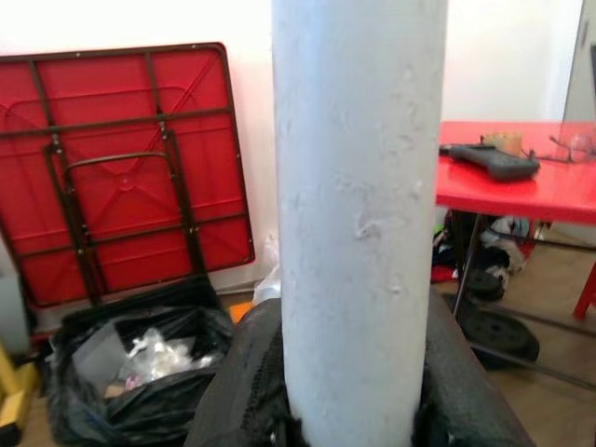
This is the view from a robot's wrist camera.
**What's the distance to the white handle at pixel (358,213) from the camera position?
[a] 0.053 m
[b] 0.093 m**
a

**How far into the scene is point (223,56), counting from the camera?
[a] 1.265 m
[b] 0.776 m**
a

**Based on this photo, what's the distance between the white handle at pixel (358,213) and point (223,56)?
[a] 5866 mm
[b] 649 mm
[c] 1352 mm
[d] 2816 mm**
c

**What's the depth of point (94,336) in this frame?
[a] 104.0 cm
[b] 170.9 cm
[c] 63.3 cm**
a

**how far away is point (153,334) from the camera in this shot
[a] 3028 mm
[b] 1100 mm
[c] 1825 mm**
b

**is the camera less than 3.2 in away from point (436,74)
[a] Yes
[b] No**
a

